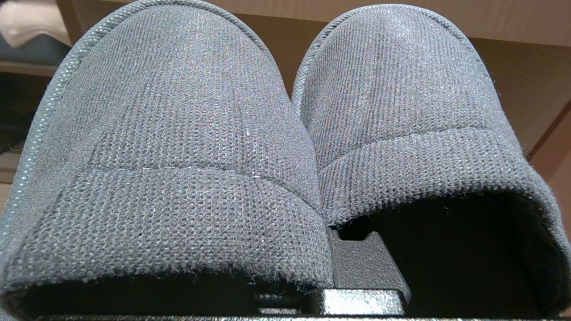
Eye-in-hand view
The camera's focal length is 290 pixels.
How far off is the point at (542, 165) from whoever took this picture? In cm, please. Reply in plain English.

The point at (542, 165) is at a depth of 75.9 centimetres.

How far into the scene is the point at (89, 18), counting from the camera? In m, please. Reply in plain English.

From where the picture was taken, the point at (89, 18) is about 0.657 metres away.

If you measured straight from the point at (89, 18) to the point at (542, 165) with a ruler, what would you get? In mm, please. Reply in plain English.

Between the point at (89, 18) and the point at (542, 165), the distance is 1192 millimetres.

